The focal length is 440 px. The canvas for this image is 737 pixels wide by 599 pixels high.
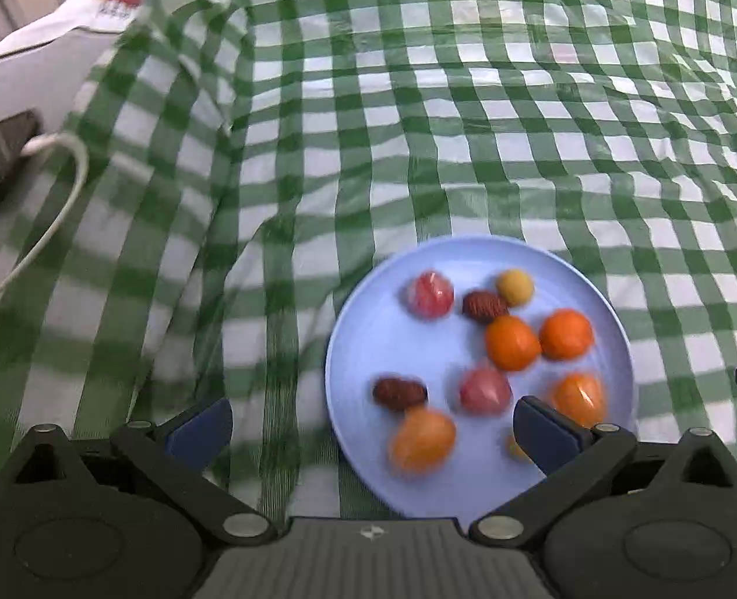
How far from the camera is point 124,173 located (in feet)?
0.817

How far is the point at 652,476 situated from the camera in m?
0.075

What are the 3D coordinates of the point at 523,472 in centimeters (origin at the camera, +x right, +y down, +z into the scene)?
(9.4, 10.6, 23.7)

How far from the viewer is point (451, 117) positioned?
0.396m

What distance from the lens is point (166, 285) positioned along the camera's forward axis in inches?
10.02

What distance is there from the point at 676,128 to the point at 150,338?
1.795 ft

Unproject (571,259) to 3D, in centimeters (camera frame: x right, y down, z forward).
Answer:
(15.9, -3.1, 31.2)

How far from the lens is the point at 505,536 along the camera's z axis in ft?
0.179

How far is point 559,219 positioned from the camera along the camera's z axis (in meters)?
0.329

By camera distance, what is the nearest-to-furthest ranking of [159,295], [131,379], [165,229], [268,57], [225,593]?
[225,593] < [131,379] < [159,295] < [165,229] < [268,57]

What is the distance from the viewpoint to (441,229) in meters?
0.319

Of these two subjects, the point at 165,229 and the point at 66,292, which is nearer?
the point at 66,292

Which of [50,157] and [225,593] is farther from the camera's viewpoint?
[50,157]

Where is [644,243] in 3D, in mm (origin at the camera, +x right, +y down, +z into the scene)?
(237, -47, 316)

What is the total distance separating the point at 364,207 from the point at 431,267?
3.09 inches

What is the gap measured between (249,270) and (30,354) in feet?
0.566

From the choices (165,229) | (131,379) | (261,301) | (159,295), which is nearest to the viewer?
(131,379)

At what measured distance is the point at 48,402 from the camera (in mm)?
167

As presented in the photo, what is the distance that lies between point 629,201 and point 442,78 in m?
0.237

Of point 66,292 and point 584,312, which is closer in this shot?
point 66,292

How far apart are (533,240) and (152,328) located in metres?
0.278

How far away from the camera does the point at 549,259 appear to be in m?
0.289

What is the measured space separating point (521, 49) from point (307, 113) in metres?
0.280
